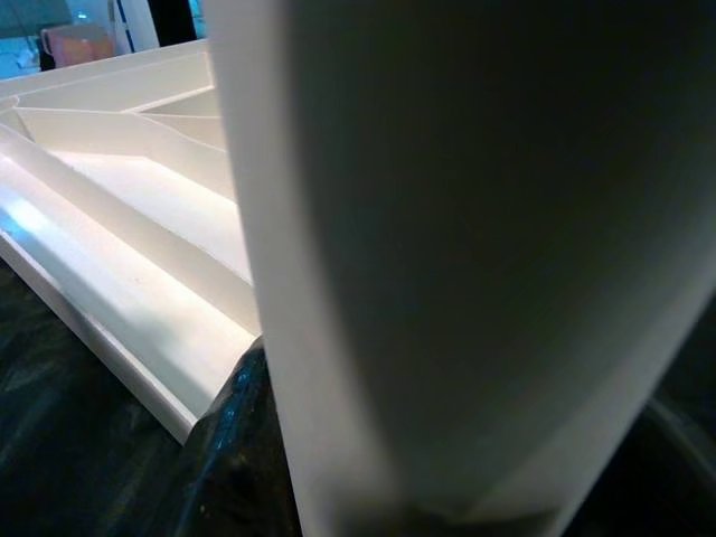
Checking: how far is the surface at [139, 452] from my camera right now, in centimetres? 14.3 centimetres
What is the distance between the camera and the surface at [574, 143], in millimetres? 41 millimetres
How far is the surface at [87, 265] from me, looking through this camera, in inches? 7.4 inches
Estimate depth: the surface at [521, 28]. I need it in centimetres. 3.6 centimetres
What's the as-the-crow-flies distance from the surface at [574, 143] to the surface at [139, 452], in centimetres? 15.3 centimetres
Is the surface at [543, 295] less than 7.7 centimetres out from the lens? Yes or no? Yes
